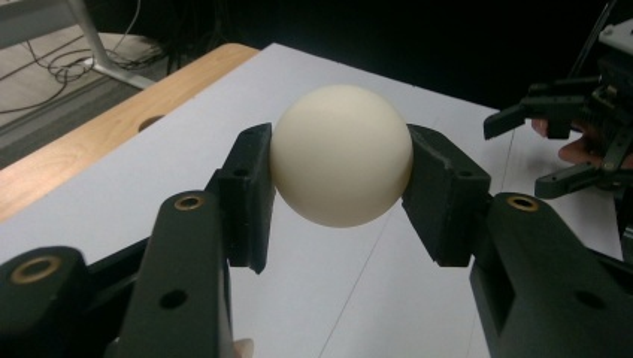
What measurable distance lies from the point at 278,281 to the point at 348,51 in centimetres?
112.4

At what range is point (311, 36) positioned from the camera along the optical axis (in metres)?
1.332

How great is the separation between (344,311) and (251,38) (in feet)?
4.979

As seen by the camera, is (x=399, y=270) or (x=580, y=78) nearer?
(x=399, y=270)

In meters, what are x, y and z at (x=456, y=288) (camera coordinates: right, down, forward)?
(0.116, 0.090, 0.266)

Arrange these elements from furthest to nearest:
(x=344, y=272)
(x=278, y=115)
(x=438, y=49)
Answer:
(x=438, y=49)
(x=278, y=115)
(x=344, y=272)

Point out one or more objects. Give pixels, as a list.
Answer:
- cream-white ball (341, 154)

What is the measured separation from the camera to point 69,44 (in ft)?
6.489

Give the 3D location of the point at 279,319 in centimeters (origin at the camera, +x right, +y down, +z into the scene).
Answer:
(-2.7, 10.5, 24.1)

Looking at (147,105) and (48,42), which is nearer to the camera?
(147,105)

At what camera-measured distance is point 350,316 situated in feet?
0.805

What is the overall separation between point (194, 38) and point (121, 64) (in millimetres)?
485

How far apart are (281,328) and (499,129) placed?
0.277 m

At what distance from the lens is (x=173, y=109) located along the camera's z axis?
41.4cm

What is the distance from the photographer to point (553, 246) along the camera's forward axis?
0.061 metres

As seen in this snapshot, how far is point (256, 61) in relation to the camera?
51.2cm

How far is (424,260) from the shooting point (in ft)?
0.929

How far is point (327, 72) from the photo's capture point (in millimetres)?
503
